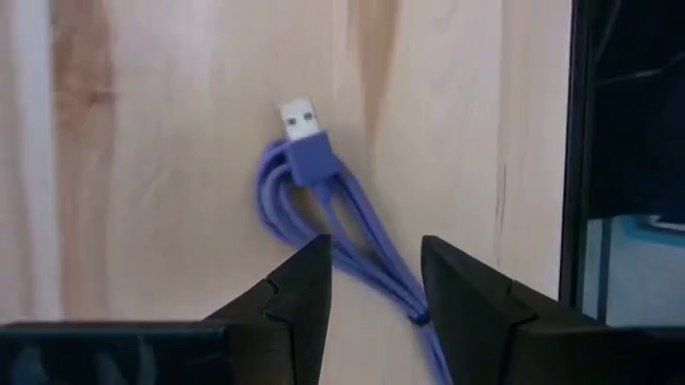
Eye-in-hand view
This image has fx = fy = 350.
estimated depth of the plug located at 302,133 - 4.6 inches.
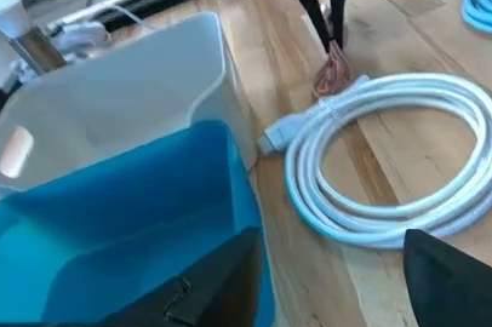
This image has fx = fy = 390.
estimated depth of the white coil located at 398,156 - 10.8 inches.
